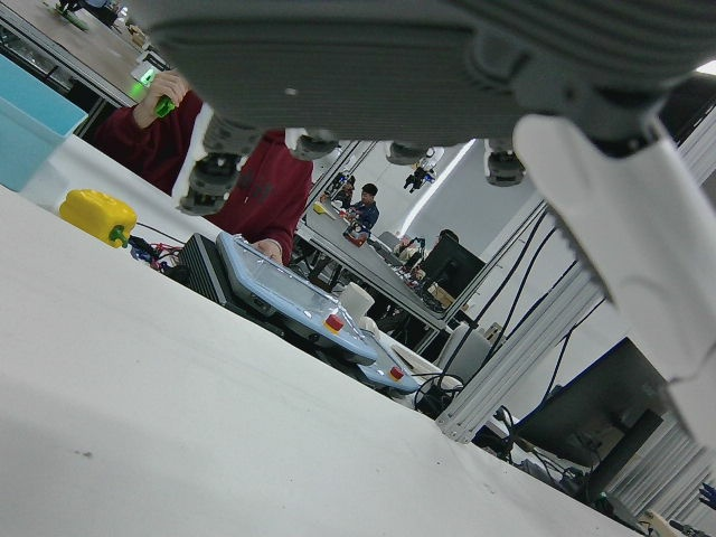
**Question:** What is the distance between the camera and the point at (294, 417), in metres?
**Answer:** About 0.533 metres from the camera.

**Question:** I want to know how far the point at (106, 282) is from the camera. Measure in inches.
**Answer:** Its depth is about 19.5 inches.

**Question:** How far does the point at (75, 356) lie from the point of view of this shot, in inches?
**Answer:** The camera is 14.7 inches from the point at (75, 356).

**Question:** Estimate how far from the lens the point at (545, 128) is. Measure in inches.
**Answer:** I'd say 3.1 inches.

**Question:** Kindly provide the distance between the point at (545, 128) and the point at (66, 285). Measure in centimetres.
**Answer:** Roughly 45.9 centimetres in a straight line.

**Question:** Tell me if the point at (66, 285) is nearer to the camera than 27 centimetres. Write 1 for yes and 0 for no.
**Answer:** 0

